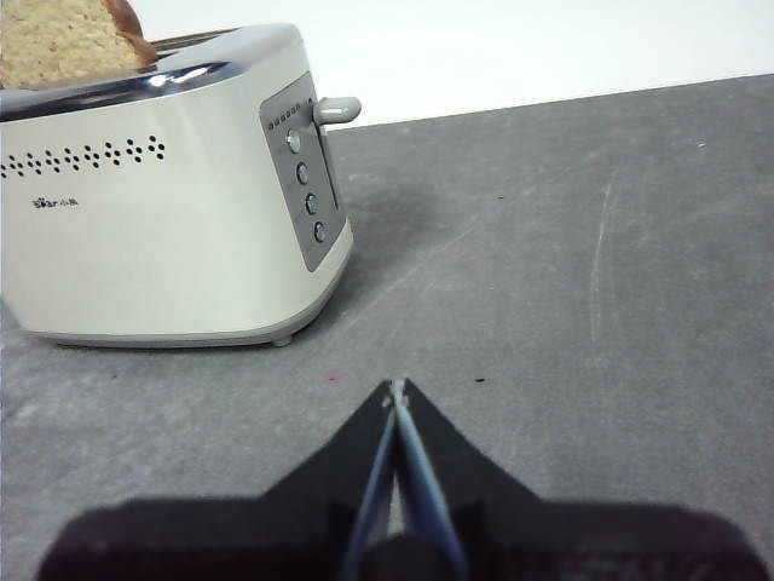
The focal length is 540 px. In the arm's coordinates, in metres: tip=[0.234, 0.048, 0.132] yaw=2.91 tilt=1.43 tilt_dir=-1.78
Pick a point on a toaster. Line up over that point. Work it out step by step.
Toaster: at (175, 217)
Spot straight below the gripper: below the image
Gap right in the image ≈ -0.130 m
Gap up in the image ≈ 0.199 m
Image right, in the arm's axes = (cos(yaw), sin(yaw)) = (cos(2.91), sin(2.91)) = (-0.973, 0.230)
Image up, in the arm's axes = (-sin(yaw), cos(yaw)) = (-0.230, -0.973)
Move = gap right · image right + gap up · image up = -0.130 · (-0.973, 0.230) + 0.199 · (-0.230, -0.973) = (0.081, -0.224) m
Target = tip + move = (0.234, 0.048) + (0.081, -0.224) = (0.315, -0.176) m
Distance to move = √(0.081² + (-0.224)²) = 0.238 m
Lined up to begin with (within 0.02 m)? 0.238 ≥ 0.02, so no
